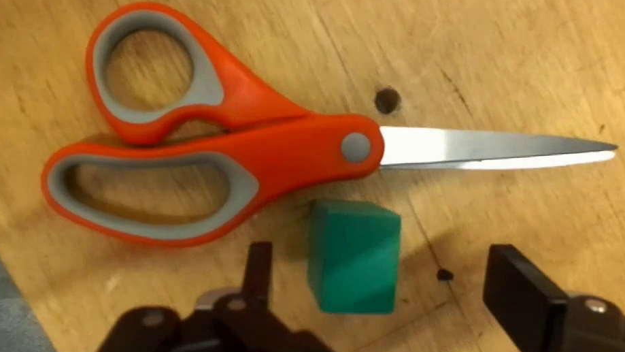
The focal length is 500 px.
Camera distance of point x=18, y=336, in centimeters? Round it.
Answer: Approximately 31 cm
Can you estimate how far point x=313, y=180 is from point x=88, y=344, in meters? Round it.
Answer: Approximately 0.10 m
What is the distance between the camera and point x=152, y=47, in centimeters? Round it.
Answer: Approximately 17 cm
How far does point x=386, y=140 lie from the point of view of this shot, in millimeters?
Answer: Approximately 180 mm
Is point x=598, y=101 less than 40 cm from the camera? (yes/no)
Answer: Yes
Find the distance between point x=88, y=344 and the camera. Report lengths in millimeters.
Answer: Approximately 178 mm
